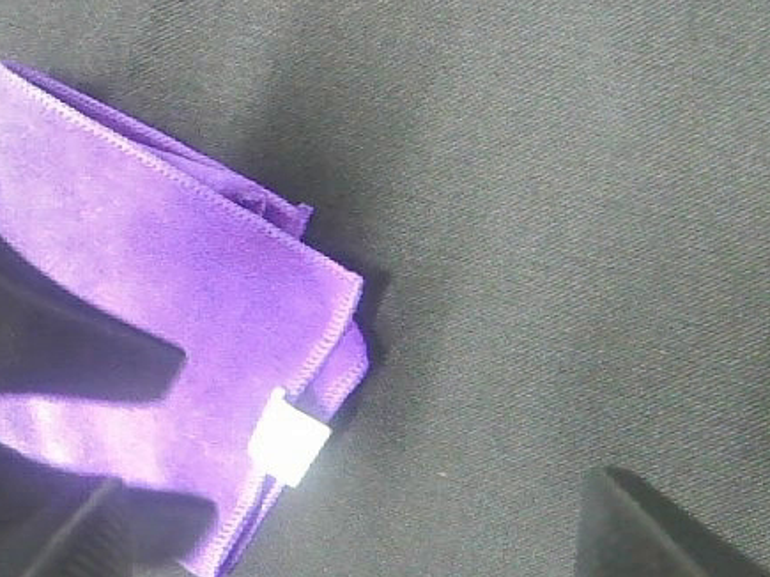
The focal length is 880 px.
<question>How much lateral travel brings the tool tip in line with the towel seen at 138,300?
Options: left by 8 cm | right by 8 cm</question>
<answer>left by 8 cm</answer>
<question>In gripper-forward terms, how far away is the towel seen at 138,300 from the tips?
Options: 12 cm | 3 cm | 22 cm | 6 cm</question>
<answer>22 cm</answer>
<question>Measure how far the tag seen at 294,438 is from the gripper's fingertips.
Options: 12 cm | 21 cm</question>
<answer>21 cm</answer>
